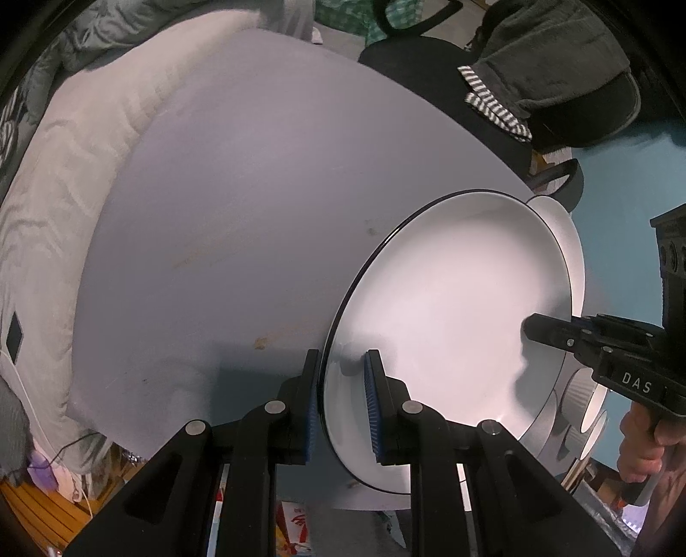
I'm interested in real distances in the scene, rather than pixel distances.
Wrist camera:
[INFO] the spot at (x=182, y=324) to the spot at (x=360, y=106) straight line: 20.0 cm
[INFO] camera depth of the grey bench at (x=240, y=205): 14.9 cm
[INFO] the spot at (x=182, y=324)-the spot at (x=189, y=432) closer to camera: The spot at (x=189, y=432)
